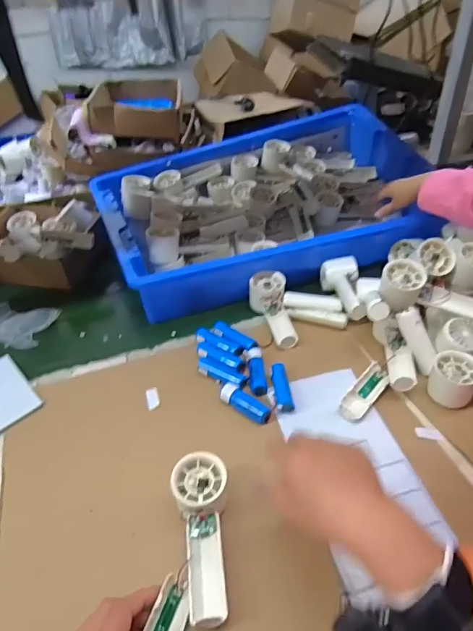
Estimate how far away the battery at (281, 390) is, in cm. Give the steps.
Endpoints: (276, 363), (287, 412)
Actual span ≈ 6.9 cm
Span in pixels = √((287 - 276)² + (412 - 363)²) = 50 px
Focal length ≈ 430 px
Depth = focal length · actual span / span in pixels = 430 · 6.9 / 50 = 59.3 cm
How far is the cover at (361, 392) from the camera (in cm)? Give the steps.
Endpoints: (383, 369), (345, 419)
Actual span ≈ 8.4 cm
Span in pixels = √((383 - 345)² + (419 - 369)²) = 63 px
Depth = focal length · actual span / span in pixels = 430 · 8.4 / 63 = 57.3 cm
